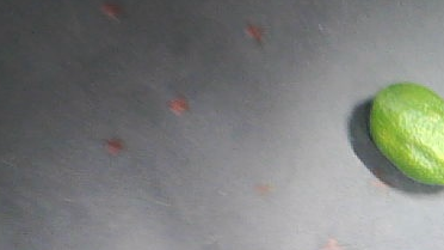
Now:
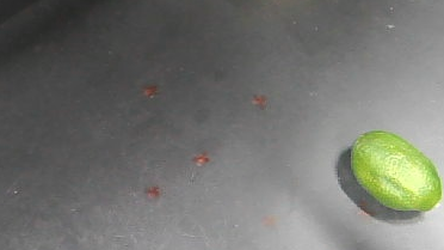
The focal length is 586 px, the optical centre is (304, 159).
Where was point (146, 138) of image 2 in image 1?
[107, 73]
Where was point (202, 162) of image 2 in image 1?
[179, 108]
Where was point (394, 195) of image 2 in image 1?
[424, 167]
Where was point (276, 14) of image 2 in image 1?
out of view
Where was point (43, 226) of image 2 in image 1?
out of view
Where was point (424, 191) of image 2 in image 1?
out of view
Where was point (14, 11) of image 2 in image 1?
out of view
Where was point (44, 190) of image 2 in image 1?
out of view
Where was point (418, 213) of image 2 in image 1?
out of view
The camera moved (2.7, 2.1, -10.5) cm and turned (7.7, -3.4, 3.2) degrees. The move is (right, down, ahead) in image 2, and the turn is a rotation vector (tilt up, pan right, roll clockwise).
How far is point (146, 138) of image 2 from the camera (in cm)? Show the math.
Same point in image 1: (107, 73)
Lens distortion: small
Corrected for the turn = (107, 73) rotated by (-7.7, 3.4, -3.2) degrees = (144, 163)
Disparity in y = 163 − 138 = 25 px
Pixels from centre = 163 − 159 = 4 px
Depth = (focal length × move down − pixels from centre × move ahead) ÷ disparity = (586 × 2.1 − 4 × (-10.5)) ÷ 25 = (1230.6 − (-42)) ÷ 25 = 1272.6 ÷ 25 = 50.9 cm
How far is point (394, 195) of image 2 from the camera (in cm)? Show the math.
Same point in image 1: (424, 167)
Lens distortion: small
Corrected for the turn = (424, 167) rotated by (-7.7, 3.4, -3.2) degrees = (465, 239)
Disparity in x = 465 − 394 = 71 px
Pixels from centre = 465 − 304 = 161 px
Depth = (focal length × move right − pixels from centre × move ahead) ÷ disparity = (586 × 2.7 − 161 × (-10.5)) ÷ 71 = (1582.2 − (-1690.5)) ÷ 71 = 3272.7 ÷ 71 = 46.1 cm
